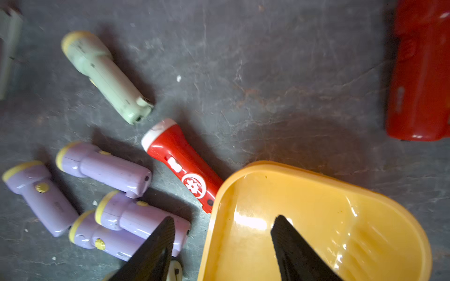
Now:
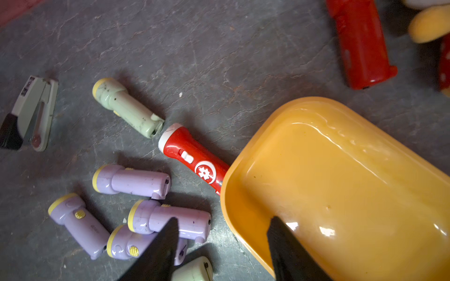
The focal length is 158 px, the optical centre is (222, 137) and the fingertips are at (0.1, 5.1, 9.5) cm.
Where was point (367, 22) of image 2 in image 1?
[442, 60]
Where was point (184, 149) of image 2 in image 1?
[172, 155]
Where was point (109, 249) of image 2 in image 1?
[72, 235]
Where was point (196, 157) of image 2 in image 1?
[185, 167]
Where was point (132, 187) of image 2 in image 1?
[105, 178]
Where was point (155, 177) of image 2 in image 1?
[134, 173]
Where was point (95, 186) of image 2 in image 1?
[60, 166]
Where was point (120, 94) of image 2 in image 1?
[100, 59]
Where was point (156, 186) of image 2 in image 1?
[133, 183]
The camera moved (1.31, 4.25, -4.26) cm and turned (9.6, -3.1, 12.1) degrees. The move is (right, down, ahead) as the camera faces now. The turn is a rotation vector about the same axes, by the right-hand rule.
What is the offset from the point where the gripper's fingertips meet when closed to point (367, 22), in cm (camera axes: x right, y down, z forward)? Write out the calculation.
Same point in image 1: (442, 60)
Lens distortion: small
With the camera's turn undone = (442, 60) rotated by (-9.6, 3.1, -12.1) degrees = (429, 43)
Parallax in x = 429 - 367 = 62 px
Pixels from centre = 429 - 222 = 207 px
Depth = (focal length * move right - pixels from centre * move ahead) / parallax = (158 * 1.31 - 207 * (-4.26)) / 62 = (206.98 - (-881.82)) / 62 = 1088.8 / 62 = 17.6 cm
Right of the camera ~ 16.2 cm
Down from the camera ~ -12.0 cm
From the fingertips = (right, down, depth) - fingertips = (16.2, -12.0, 17.6) - (0.1, 5.1, 9.5) = (16.1, -17.1, 8.1) cm
Would the fingertips close on that exact spot? no
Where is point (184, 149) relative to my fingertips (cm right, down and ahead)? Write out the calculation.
Same point in image 1: (172, 155)
Lens distortion: small
With the camera's turn undone = (172, 155) rotated by (-9.6, 3.1, -12.1) degrees = (187, 192)
Parallax in y = 192 - 149 = 43 px
Pixels from centre = 192 - 137 = 55 px
Depth = (focal length * move down - pixels from centre * move ahead) / parallax = (158 * 4.25 - 55 * (-4.26)) / 43 = (671.5 - (-234.3)) / 43 = 905.8 / 43 = 21.1 cm
Right of the camera = (x - centre x) * depth / focal length = (184 - 222) * 21.1 / 158 = -5.1 cm
Down from the camera = (y - centre y) * depth / focal length = (149 - 137) * 21.1 / 158 = 1.6 cm
From the fingertips = (right, down, depth) - fingertips = (-5.1, 1.6, 21.1) - (0.1, 5.1, 9.5) = (-5.2, -3.5, 11.6) cm
Would the fingertips close on that exact spot? no
